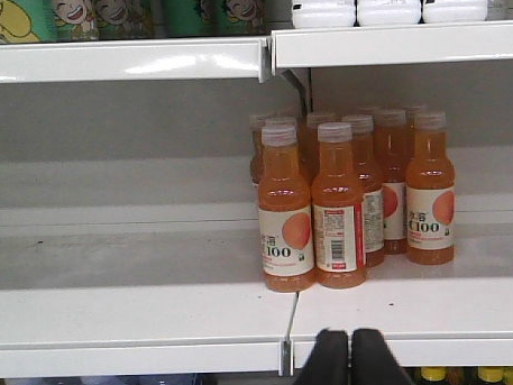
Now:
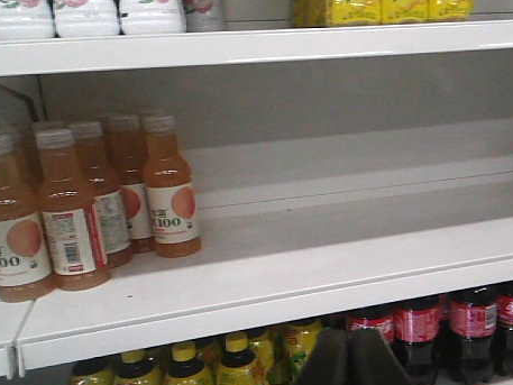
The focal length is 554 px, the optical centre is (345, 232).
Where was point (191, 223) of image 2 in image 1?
[448, 230]
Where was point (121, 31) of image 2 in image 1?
[422, 20]
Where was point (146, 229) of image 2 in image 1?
[399, 230]
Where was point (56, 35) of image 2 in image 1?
[356, 23]
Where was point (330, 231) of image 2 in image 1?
out of view
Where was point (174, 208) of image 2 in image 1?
[435, 212]
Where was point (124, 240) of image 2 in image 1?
[379, 240]
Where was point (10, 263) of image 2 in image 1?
[282, 253]
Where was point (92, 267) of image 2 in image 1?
[353, 267]
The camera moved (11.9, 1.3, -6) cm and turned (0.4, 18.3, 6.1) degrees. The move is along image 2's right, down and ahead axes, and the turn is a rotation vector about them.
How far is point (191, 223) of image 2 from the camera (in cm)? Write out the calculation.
In image 1: (448, 230)
Lens distortion: small
Without the rotation = (448, 230) rotated by (-0.4, -18.3, -6.1) degrees = (269, 232)
Parallax in x = 269 - 191 = 78 px
Pixels from centre = 269 - 345 = -76 px
Depth = (focal length × move right - pixels from centre × move ahead) / parallax = (554 × 11.9 - (-76) × (-6)) / 78 = (6592.6 - 456) / 78 = 6136.6 / 78 = 78.7 cm
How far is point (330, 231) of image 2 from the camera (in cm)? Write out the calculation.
In image 1: out of view, so can't triangulate
Estimated depth ≈ 86.8 cm
